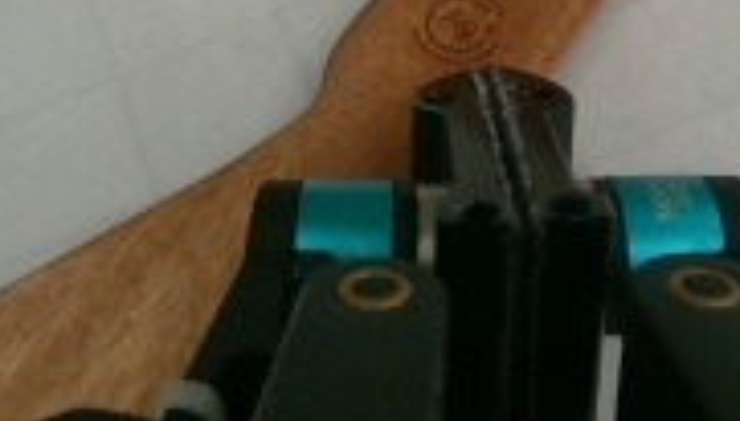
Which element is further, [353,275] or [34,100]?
[34,100]

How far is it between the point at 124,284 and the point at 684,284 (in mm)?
54

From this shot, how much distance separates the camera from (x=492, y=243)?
7.0 cm

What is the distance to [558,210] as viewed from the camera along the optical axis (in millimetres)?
72

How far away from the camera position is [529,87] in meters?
0.09

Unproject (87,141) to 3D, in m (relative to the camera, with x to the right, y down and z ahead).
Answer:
(-0.037, -0.009, 0.117)

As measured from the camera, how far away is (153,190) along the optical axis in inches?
4.48

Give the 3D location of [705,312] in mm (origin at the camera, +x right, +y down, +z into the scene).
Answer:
(24, 7, 63)

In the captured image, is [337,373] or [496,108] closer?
[337,373]

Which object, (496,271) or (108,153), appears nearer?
(496,271)

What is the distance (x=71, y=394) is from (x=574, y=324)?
4.9 cm

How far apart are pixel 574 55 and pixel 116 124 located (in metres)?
0.06

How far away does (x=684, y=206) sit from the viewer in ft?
0.24

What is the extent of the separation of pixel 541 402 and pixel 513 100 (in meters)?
0.03

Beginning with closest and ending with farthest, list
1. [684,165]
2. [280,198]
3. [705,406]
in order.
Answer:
[705,406]
[280,198]
[684,165]

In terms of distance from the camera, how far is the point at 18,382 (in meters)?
0.09

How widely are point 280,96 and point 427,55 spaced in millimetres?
26

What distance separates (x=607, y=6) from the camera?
11.9cm

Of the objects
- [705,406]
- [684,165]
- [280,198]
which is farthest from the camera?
[684,165]

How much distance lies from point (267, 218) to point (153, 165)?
0.146ft

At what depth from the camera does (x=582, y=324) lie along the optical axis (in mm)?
73

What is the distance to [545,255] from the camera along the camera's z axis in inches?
2.78

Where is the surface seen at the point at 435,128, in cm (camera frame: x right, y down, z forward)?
(0.6, -0.8, 8.7)
